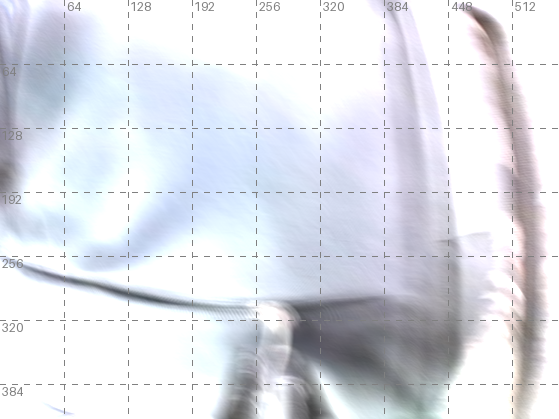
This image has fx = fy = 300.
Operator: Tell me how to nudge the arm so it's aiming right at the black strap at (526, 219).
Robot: 14.4 cm to the right and 2.8 cm up.
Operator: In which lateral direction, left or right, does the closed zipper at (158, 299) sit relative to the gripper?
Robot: Hmm, left.
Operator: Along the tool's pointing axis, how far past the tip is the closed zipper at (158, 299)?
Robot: Around 4.3 cm forward.
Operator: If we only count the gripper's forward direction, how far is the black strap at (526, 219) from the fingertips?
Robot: Roughly 5.1 cm.
